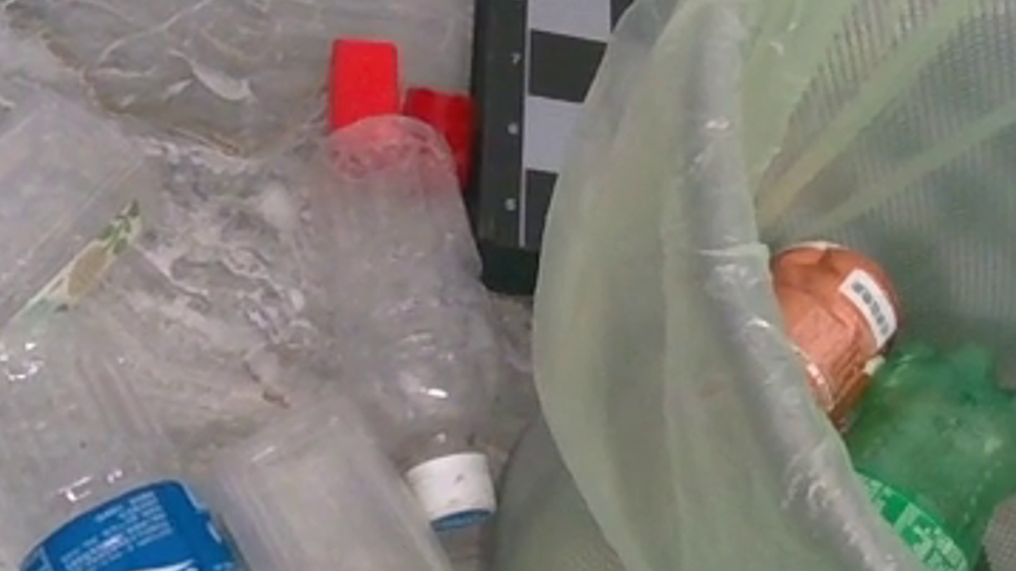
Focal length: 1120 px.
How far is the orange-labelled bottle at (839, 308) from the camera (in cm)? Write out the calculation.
Real span ≈ 5.3 cm
Endpoints: (813, 243), (868, 380)
Span in the image = √((868 − 813)² + (380 − 243)²) = 148 px
Distance from the camera = focal length × real span ÷ span in the image = 1120 × 5.3 ÷ 148 = 40.1 cm
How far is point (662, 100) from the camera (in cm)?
20.1
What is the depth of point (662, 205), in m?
0.19
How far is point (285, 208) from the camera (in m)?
0.49
